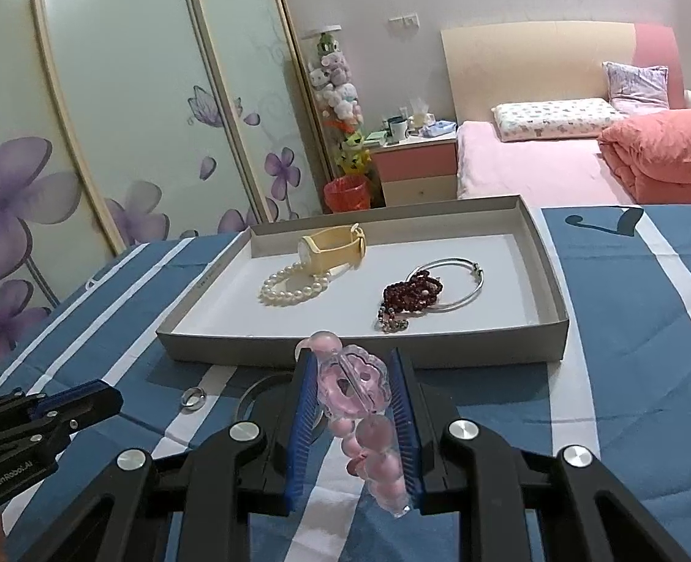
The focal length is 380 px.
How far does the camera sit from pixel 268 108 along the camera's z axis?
177.9cm

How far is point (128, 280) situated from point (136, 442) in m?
0.352

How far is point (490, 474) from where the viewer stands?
0.205ft

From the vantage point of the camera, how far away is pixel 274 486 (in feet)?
0.220

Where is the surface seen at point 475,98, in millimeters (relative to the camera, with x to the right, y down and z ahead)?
(723, -1008, 1843)

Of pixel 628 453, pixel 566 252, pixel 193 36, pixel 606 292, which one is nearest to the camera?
pixel 628 453

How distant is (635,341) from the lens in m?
0.205

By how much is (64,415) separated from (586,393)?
0.981 feet

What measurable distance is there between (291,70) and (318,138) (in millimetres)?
491

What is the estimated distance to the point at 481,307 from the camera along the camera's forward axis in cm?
28.4

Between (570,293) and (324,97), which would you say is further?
(324,97)

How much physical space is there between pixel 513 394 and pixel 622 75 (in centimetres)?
213.3

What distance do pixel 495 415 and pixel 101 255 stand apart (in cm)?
107.9

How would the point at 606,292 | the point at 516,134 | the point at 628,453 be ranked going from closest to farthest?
the point at 628,453 → the point at 606,292 → the point at 516,134

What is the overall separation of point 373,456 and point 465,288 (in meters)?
0.225

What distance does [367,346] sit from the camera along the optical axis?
0.794ft

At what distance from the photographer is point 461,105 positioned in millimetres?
1889

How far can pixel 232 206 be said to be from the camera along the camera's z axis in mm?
1567

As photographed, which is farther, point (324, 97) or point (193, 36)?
point (324, 97)

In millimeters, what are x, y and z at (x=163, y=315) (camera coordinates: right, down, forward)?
(-210, 42, 400)

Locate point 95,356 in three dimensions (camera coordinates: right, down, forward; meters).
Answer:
(-0.286, 0.090, 0.358)

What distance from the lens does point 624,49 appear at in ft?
4.454

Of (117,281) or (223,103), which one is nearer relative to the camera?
(117,281)
